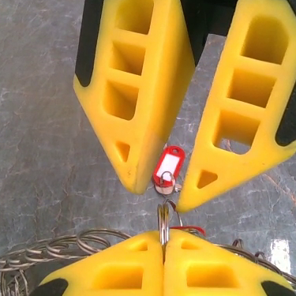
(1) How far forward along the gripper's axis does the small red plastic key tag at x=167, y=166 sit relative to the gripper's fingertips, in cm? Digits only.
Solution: 17.9
